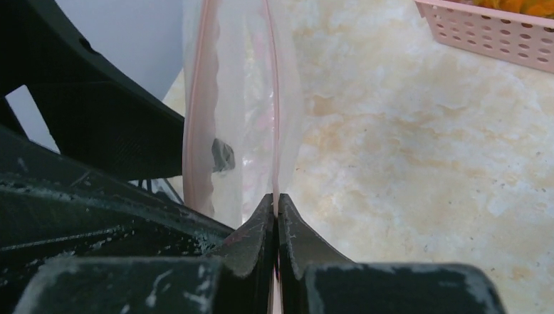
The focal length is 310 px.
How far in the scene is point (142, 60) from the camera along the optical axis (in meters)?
0.602

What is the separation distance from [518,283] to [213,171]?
0.262m

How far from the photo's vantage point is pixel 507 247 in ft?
0.827

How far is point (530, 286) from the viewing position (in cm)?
23.8

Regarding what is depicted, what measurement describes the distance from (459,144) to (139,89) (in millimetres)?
286

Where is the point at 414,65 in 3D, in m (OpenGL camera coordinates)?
(0.153, 0.102, -0.338)

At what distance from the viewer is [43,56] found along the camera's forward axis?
0.382ft

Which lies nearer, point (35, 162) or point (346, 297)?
point (346, 297)

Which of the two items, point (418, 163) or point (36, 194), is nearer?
point (36, 194)

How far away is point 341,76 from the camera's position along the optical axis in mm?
388

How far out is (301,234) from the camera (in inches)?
3.68

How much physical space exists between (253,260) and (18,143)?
66 millimetres

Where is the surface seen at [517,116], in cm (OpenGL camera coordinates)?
(21.9, 3.7, -27.1)

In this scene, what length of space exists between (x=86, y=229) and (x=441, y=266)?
8.7 centimetres

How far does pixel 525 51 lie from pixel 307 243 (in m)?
0.287

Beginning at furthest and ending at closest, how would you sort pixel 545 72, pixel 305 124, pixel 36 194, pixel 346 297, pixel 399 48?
pixel 305 124
pixel 399 48
pixel 545 72
pixel 36 194
pixel 346 297

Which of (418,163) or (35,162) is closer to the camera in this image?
(35,162)

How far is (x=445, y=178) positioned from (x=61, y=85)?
0.305m

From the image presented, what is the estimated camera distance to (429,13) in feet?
0.920

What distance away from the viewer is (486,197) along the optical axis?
269 mm

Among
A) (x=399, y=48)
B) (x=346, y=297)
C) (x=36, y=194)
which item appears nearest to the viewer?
(x=346, y=297)

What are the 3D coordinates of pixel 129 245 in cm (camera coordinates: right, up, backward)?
(-4.3, -2.6, -9.1)

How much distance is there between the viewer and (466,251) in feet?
0.878
